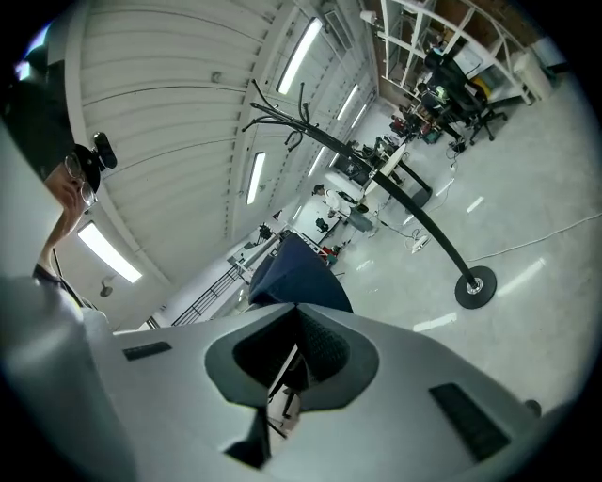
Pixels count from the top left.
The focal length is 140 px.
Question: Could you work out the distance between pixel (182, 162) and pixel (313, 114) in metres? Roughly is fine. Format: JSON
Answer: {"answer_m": 3.1}

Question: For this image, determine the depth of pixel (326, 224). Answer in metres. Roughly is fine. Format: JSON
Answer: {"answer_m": 4.7}

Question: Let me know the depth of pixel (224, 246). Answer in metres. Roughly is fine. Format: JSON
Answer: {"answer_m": 3.8}

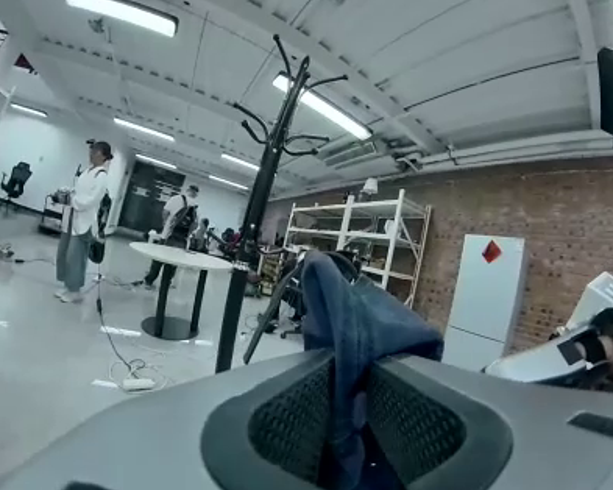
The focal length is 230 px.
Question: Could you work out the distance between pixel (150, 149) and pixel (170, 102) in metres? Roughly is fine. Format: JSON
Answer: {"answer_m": 2.5}

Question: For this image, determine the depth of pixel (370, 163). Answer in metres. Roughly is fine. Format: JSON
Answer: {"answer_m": 3.4}

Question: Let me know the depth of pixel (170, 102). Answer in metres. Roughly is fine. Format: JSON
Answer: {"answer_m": 3.5}

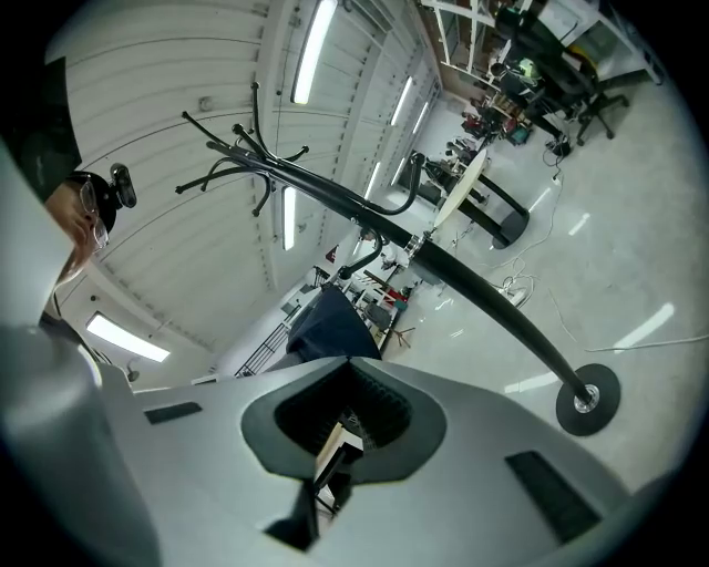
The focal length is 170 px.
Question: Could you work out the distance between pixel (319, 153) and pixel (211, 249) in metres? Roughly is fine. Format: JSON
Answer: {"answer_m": 2.3}

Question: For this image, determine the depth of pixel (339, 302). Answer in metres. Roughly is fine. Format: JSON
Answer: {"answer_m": 0.2}

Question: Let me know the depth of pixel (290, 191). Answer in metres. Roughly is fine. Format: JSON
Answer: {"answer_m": 2.0}

